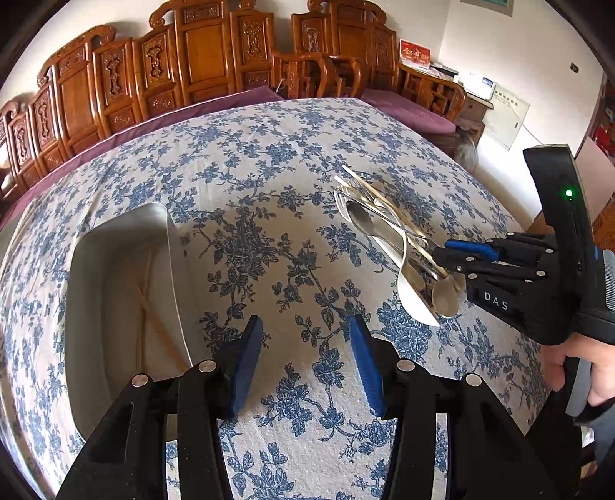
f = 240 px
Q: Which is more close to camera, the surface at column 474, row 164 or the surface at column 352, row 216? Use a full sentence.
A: Looking at the surface at column 474, row 164 and the surface at column 352, row 216, what sits nearer the lens is the surface at column 352, row 216.
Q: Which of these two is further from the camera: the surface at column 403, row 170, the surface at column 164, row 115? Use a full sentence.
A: Of the surface at column 403, row 170 and the surface at column 164, row 115, the more remote from the camera is the surface at column 164, row 115.
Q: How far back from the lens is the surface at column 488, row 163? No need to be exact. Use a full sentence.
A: The image puts the surface at column 488, row 163 at a depth of 50 in.
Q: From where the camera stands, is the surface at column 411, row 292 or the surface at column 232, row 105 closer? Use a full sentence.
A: Of the surface at column 232, row 105 and the surface at column 411, row 292, the one nearer the lens is the surface at column 411, row 292.
